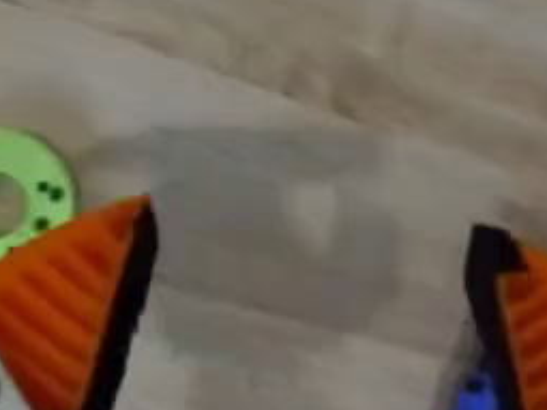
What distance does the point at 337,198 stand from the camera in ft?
1.69

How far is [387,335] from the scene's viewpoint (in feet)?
1.72

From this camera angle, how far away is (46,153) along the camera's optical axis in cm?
45.6

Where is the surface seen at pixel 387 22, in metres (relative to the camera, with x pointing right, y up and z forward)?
(0.076, 0.122, 0.521)

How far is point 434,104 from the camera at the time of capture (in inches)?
20.86

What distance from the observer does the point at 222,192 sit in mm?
498

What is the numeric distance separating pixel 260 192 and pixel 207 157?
4.1cm

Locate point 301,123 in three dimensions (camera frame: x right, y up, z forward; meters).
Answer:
(0.018, 0.053, 0.509)

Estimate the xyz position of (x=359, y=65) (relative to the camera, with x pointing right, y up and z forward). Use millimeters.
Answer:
(57, 93, 518)

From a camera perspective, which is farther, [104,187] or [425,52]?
[425,52]

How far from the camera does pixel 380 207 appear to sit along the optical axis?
0.52 m

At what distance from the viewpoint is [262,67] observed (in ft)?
1.65

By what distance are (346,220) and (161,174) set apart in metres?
0.12

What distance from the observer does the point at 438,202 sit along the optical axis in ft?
1.74

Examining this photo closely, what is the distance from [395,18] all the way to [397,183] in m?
0.11

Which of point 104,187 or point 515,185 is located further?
point 515,185

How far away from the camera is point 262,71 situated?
50.3cm

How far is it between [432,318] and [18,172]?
28.1 cm

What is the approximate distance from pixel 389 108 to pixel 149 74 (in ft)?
0.52

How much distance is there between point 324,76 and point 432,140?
86mm

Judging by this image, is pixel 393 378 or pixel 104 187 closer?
pixel 104 187
